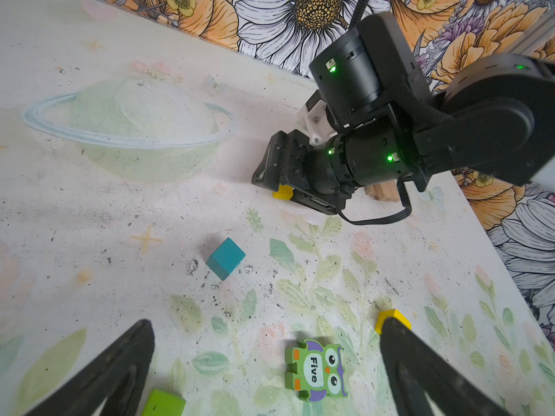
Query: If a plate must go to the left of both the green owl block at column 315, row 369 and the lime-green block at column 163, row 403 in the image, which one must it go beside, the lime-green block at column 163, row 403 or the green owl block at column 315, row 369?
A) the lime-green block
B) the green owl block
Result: A
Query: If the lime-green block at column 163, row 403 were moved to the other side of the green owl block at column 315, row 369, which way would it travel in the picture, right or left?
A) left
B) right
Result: B
